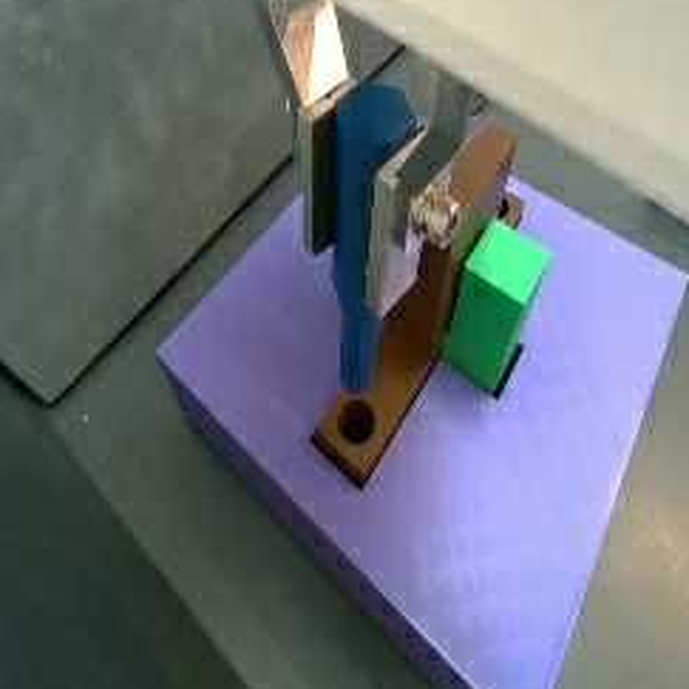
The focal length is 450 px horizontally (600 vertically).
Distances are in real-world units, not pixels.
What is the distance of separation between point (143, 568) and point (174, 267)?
17.4 cm

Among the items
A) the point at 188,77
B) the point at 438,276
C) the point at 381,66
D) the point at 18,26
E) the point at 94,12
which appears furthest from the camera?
the point at 381,66

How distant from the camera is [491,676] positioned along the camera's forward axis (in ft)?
0.595

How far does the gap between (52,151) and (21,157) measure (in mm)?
19

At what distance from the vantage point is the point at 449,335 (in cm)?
23.8

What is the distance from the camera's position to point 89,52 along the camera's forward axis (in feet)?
1.009

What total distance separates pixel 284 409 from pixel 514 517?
120 millimetres

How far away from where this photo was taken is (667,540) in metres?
0.258

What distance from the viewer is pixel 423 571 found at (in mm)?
200

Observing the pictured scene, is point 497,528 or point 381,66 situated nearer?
point 497,528

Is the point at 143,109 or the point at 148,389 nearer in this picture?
the point at 148,389

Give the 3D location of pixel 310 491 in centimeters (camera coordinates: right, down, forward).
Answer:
(-1.7, 5.4, 21.7)

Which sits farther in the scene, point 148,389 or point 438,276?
point 148,389

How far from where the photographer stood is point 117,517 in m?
0.264

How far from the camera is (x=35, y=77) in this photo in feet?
0.947

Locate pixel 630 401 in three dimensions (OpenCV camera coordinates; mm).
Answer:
(150, 22, 236)

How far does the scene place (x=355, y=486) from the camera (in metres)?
0.217

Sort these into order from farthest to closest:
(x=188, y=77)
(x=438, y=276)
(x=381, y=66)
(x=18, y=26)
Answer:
1. (x=381, y=66)
2. (x=188, y=77)
3. (x=18, y=26)
4. (x=438, y=276)

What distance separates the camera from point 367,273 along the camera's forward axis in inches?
5.31

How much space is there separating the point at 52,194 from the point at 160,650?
0.776 ft

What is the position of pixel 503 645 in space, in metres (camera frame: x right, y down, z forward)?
(0.066, 0.094, 0.186)

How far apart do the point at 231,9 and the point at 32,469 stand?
1.010 ft

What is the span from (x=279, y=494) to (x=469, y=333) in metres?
0.116
